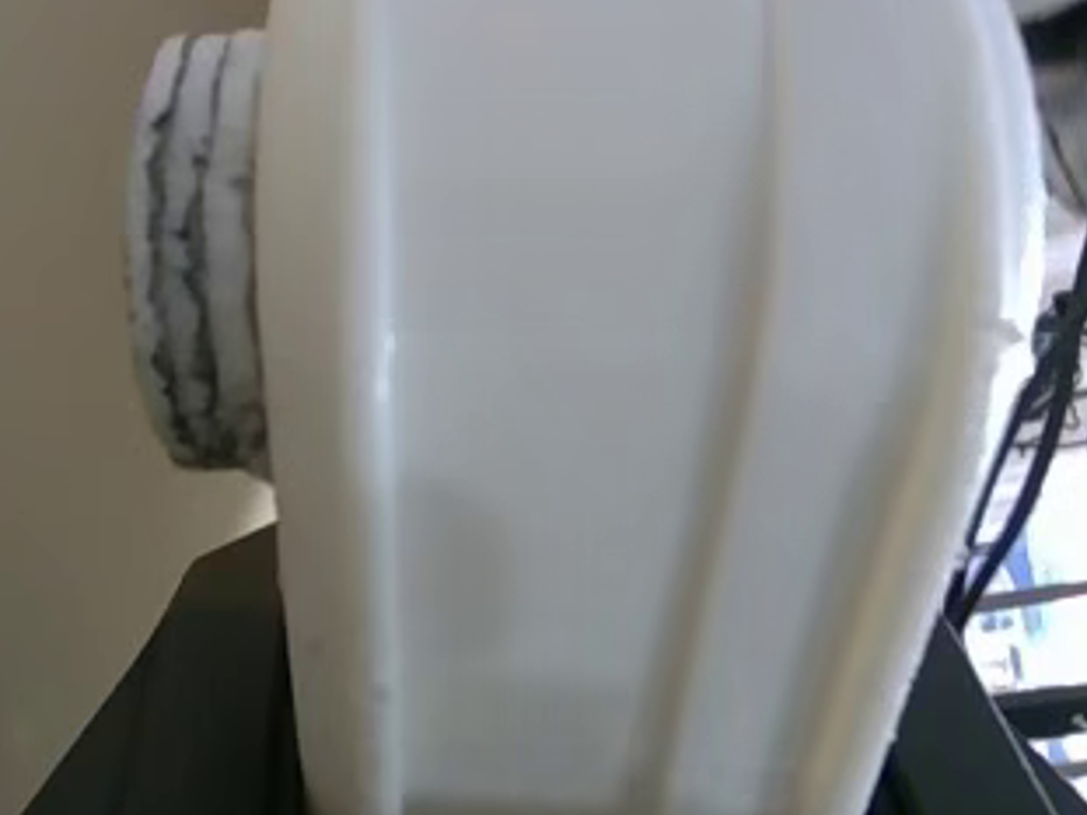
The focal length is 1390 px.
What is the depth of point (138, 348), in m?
0.06
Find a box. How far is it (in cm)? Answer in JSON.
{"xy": [630, 424], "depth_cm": 5.3}
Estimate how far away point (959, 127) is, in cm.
5.2
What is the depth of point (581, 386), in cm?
5.3
